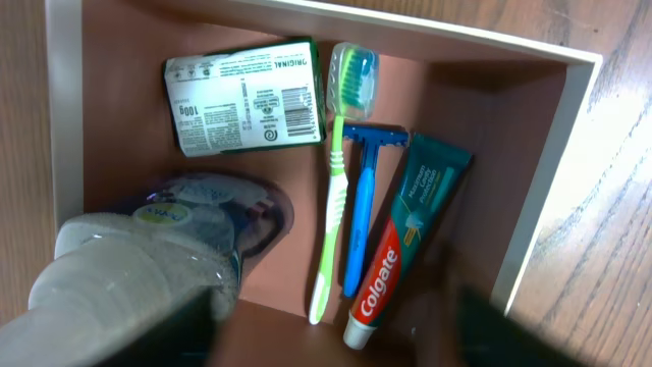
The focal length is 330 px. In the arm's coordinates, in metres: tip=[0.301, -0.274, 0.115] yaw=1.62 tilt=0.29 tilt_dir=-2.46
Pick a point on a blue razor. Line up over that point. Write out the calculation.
Blue razor: at (372, 137)
Going straight down, the gripper lands at: (359, 200)
Error right in the image ≈ 0.006 m
Error up in the image ≈ 0.039 m
Image right, in the arm's axes = (cos(yaw), sin(yaw)) = (cos(1.62), sin(1.62)) = (-0.049, 0.999)
Image up, in the arm's axes = (-sin(yaw), cos(yaw)) = (-0.999, -0.049)
Move = error right × image right + error up × image up = 0.006 × (-0.049, 0.999) + 0.039 × (-0.999, -0.049) = (-0.039, 0.004) m
New position = tip + move = (0.301, -0.274) + (-0.039, 0.004) = (0.262, -0.270) m
Length of the move = √((-0.039)² + 0.004²) = 0.039 m
Lined up to begin with (within 0.02 m)? 0.039 ≥ 0.02, so no
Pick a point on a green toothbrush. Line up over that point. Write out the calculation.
Green toothbrush: at (354, 60)
Going straight down, the gripper lands at: (359, 200)
Error right in the image ≈ -0.004 m
Error up in the image ≈ 0.078 m
Image right, in the arm's axes = (cos(yaw), sin(yaw)) = (cos(1.62), sin(1.62)) = (-0.049, 0.999)
Image up, in the arm's axes = (-sin(yaw), cos(yaw)) = (-0.999, -0.049)
Move = error right × image right + error up × image up = -0.004 × (-0.049, 0.999) + 0.078 × (-0.999, -0.049) = (-0.078, -0.008) m
New position = tip + move = (0.301, -0.274) + (-0.078, -0.008) = (0.223, -0.282) m
Length of the move = √((-0.078)² + (-0.008)²) = 0.078 m
Lined up to begin with (within 0.02 m)? 0.078 ≥ 0.02, so no
